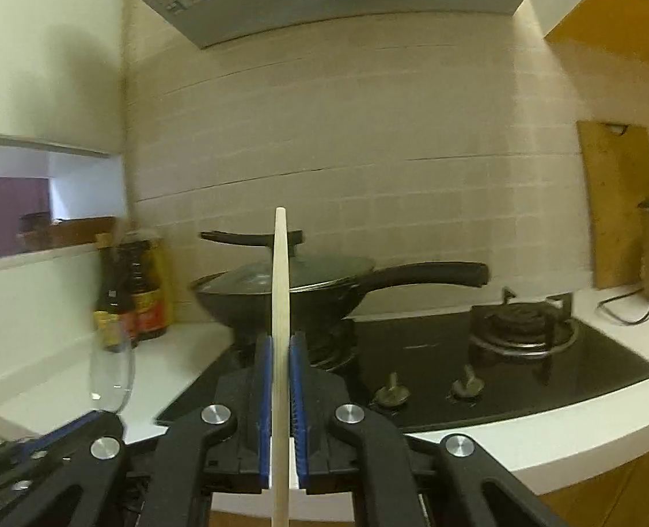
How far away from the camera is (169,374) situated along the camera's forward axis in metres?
0.57

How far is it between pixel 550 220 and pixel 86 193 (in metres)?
1.31

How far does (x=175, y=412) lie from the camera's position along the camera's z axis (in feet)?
1.40

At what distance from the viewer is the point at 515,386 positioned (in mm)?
407

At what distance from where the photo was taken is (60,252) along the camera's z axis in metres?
0.61

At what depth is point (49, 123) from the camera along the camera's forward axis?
1.867 ft

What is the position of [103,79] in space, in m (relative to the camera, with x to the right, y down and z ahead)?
(-0.599, -0.520, 0.746)

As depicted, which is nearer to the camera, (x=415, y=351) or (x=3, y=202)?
(x=415, y=351)

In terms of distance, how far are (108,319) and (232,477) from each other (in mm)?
750

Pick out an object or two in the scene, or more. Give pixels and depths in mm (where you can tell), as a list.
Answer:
- lidded wok (300, 289): 457 mm
- cutting board (620, 202)
- black gas hob (428, 374): 491 mm

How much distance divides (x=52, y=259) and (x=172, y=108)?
1.715ft

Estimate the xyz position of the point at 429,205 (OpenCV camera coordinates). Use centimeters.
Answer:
(25.5, -13.7, 81.6)

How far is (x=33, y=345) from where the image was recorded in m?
0.51

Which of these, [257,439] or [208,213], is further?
[208,213]

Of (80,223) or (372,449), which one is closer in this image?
(372,449)

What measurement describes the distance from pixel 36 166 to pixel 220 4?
0.66 metres

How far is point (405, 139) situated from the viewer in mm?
800

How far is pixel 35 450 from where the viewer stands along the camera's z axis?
0.10m
